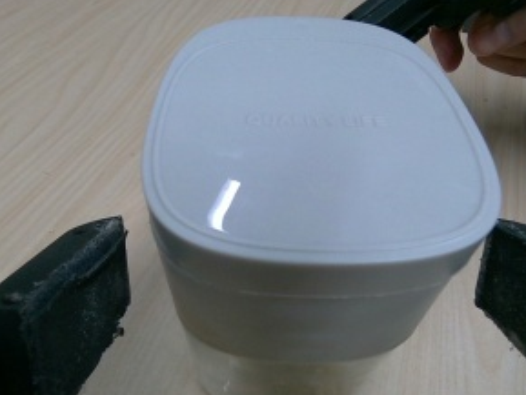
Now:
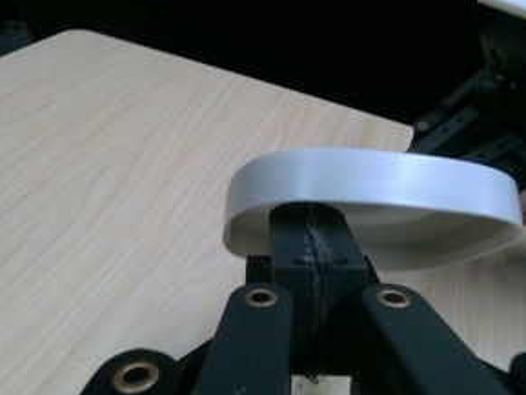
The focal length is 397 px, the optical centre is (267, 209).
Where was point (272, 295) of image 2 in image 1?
on the gripper
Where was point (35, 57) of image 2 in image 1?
out of view
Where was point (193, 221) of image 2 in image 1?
hidden
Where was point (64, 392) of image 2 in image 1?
hidden
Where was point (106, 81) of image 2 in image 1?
out of view
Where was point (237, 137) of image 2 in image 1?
hidden
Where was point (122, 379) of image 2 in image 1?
on the gripper
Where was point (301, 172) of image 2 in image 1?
out of view
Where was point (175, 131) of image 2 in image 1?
[155, 26]
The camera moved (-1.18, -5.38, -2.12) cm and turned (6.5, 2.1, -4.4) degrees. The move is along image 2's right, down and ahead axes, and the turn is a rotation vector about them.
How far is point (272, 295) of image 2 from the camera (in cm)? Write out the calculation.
Match in image 1: it moves with the camera, so can't triangulate
Estimated depth ≈ 7.3 cm
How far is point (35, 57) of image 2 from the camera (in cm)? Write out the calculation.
Match in image 1: out of view, so can't triangulate
Estimated depth ≈ 45.6 cm
